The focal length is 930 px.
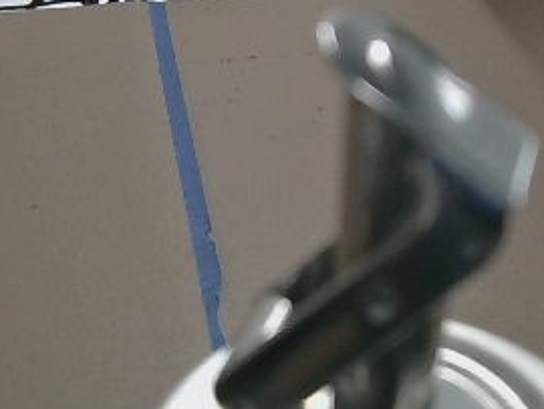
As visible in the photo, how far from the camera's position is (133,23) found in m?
0.57

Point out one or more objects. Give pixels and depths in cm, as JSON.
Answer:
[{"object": "spout", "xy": [414, 224], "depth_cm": 14.2}]

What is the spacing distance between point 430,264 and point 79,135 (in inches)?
14.03

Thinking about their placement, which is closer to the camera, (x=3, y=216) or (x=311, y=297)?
(x=311, y=297)

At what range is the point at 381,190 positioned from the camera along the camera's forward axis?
0.473ft

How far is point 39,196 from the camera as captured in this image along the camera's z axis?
436 mm

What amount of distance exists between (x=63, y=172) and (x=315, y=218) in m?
0.12

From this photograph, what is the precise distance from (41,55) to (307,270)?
1.332 feet

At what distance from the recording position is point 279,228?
42.4 cm

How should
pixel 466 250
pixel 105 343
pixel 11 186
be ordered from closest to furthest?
1. pixel 466 250
2. pixel 105 343
3. pixel 11 186

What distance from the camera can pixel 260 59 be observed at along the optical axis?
21.20 inches

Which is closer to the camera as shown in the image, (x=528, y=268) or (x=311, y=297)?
(x=311, y=297)

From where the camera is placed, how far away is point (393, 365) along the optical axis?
0.16 m

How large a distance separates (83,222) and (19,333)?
0.230ft

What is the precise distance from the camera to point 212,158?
0.47m

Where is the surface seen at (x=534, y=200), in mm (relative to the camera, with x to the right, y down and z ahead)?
(125, -2, 445)

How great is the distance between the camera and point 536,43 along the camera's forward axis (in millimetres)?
563

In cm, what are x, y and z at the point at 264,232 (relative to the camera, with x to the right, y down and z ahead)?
(-0.3, 1.3, 42.2)
